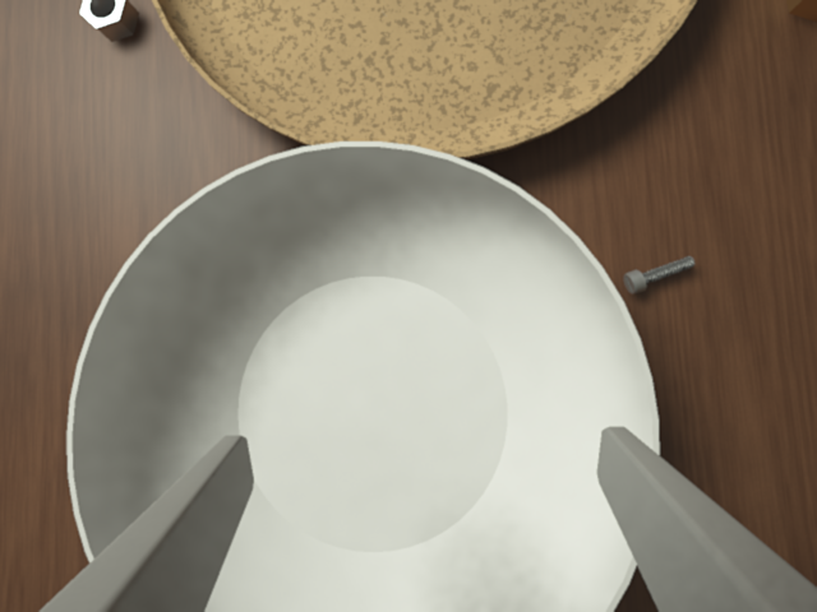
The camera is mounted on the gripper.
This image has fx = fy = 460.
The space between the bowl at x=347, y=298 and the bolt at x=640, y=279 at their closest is 2.8cm.
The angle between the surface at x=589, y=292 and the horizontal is 74 degrees.
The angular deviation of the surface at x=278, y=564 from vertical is 64 degrees.
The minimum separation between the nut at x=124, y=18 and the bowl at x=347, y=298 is 9.8cm.
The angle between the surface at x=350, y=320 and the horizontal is 0 degrees.
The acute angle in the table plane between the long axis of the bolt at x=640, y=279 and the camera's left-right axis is 20 degrees.
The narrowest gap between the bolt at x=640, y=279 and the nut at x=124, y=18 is 20.7cm.
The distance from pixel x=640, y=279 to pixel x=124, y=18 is 21.2cm.
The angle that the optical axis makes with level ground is 83 degrees.
